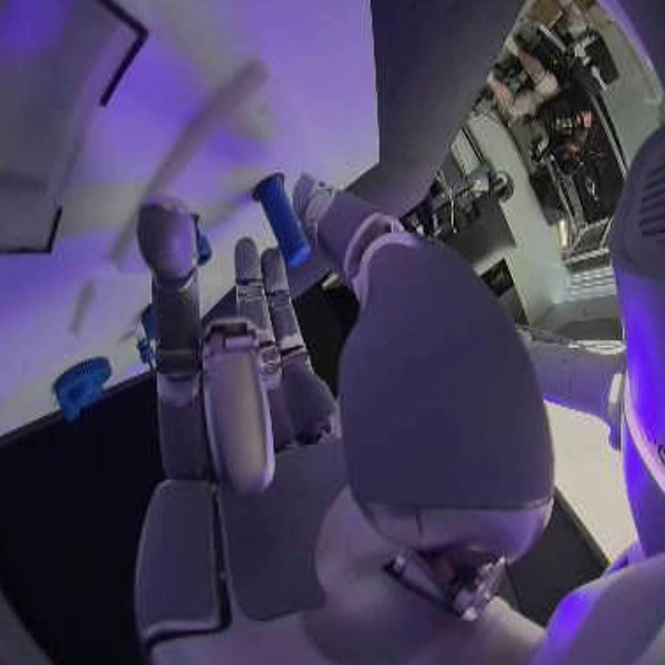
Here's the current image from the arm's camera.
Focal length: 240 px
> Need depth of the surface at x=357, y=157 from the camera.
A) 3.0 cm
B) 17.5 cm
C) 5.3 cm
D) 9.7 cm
B
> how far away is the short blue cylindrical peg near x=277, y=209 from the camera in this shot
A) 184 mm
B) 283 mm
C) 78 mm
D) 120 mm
D
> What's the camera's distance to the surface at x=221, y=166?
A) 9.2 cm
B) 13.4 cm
A
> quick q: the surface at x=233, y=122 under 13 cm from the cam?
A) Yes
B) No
A
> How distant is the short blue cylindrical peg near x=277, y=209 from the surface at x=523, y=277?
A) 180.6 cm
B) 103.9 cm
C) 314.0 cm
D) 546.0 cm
C
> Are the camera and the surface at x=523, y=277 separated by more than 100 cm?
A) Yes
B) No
A
